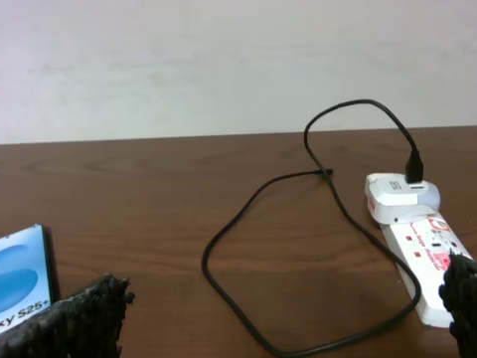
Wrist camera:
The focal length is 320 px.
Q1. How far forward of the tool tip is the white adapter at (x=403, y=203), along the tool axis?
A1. 0.213 meters

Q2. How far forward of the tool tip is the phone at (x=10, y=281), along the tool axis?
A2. 0.172 meters

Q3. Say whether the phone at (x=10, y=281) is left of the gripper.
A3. Yes

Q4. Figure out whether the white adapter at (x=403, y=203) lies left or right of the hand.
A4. Right

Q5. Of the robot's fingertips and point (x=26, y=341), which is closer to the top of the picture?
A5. The robot's fingertips

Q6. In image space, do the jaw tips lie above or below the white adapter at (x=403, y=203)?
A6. Below

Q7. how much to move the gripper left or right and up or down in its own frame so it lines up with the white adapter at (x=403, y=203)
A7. 0.132 meters to the right, 0.087 meters down

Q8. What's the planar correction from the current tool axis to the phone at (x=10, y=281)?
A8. 0.261 meters to the left, 0.155 meters down

